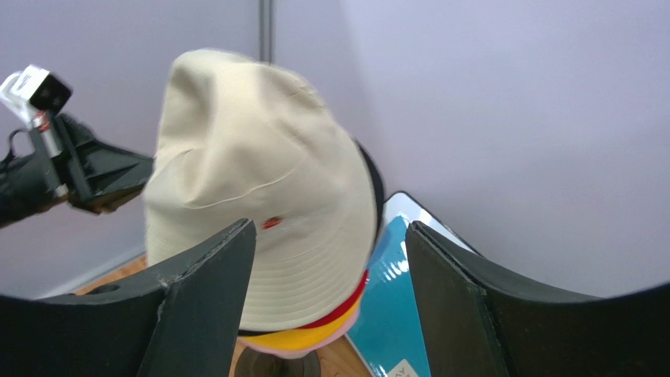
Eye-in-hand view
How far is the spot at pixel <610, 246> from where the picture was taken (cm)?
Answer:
54.0
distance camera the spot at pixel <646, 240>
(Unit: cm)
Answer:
50.5
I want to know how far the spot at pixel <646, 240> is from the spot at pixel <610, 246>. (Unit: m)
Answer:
0.045
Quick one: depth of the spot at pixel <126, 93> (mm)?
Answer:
684
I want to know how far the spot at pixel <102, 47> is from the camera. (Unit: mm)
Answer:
613
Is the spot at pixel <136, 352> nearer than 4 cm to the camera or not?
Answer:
No.
